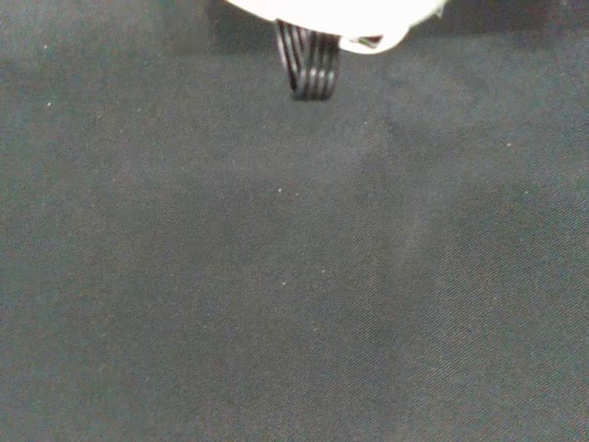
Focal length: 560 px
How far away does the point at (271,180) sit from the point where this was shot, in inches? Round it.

It's about 9 in away.

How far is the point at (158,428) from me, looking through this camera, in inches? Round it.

The point at (158,428) sits about 8 in away.

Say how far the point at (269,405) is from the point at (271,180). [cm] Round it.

Around 9 cm, point to point.

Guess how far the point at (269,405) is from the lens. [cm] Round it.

Approximately 20 cm.

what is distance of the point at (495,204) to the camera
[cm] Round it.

22 cm or so.

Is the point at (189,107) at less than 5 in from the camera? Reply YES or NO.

NO

